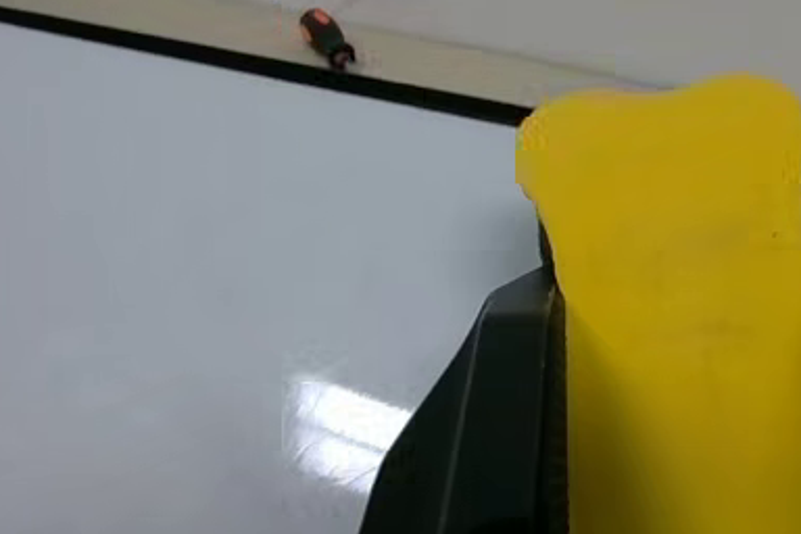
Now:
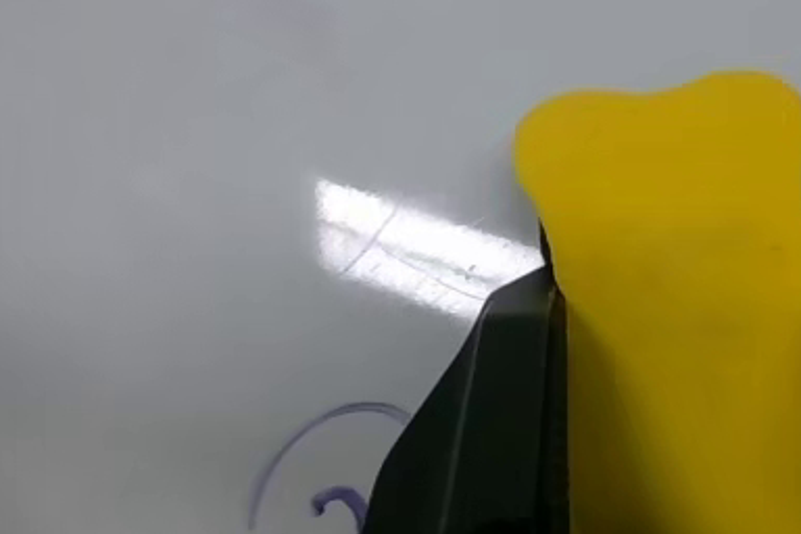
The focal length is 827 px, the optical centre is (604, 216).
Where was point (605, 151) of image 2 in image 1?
moved
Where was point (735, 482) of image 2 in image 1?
moved
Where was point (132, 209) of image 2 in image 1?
out of view
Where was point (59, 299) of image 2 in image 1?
out of view
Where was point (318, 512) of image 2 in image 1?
out of view
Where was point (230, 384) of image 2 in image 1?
out of view
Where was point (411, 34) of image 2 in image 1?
hidden
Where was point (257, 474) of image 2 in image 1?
out of view
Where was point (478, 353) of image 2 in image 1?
on the gripper
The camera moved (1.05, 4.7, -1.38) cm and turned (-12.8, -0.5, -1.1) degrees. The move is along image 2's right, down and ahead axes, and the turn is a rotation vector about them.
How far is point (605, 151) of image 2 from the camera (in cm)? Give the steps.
Same point in image 1: it moved, so can't triangulate
Depth: about 10.0 cm
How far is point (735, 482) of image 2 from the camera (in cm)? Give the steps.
Same point in image 1: it moved, so can't triangulate
Depth: about 8.2 cm
